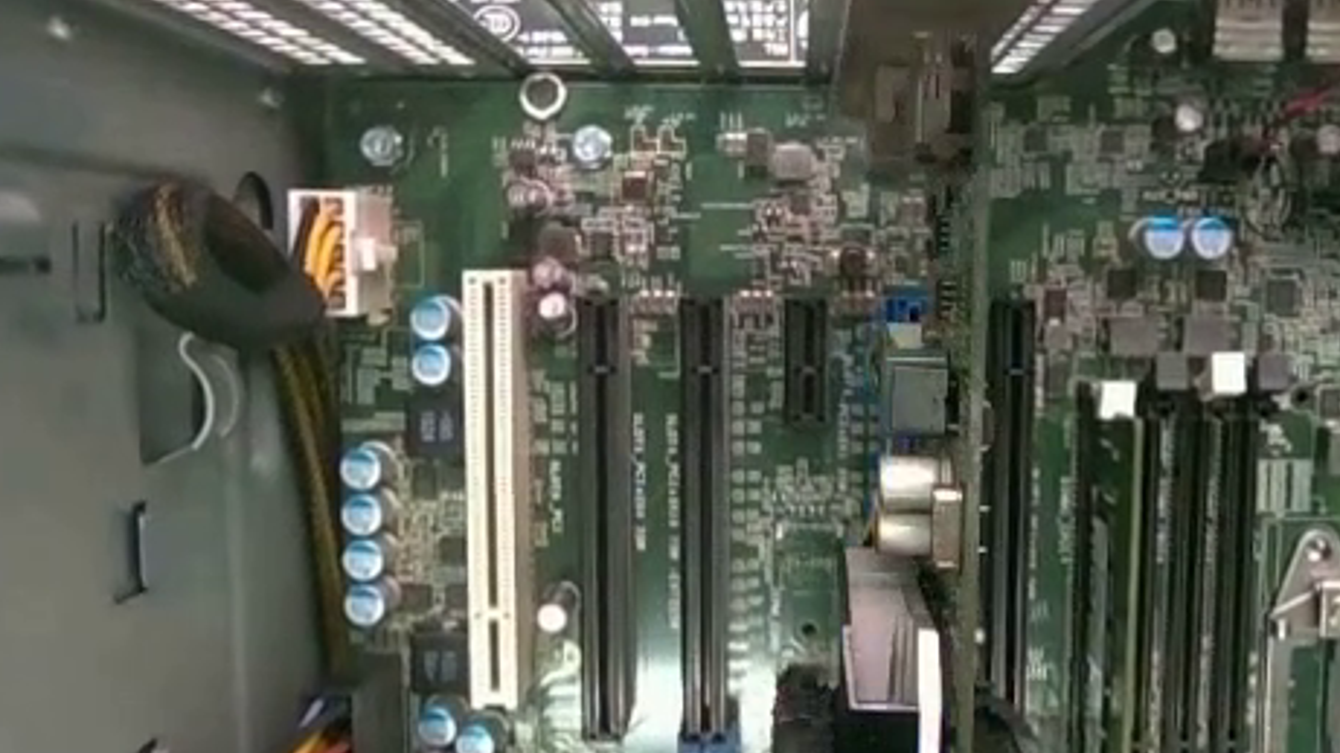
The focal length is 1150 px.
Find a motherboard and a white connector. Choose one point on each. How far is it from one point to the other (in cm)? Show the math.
Motherboard: pixel (1236, 399), depth ≈ 23.0 cm
White connector: pixel (501, 571), depth ≈ 22.3 cm
Offset in the image plane ≈ 14.9 cm
Depth offset = 23.0 - 22.3 = 0.7 cm
Straight-line distance = sqrt(offset in the image plane^2 + depth offset^2) = sqrt(14.9^2 + 0.7^2) = 14.9 cm
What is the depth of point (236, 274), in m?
0.178
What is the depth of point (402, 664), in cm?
23.4
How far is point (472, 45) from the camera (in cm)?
19.9
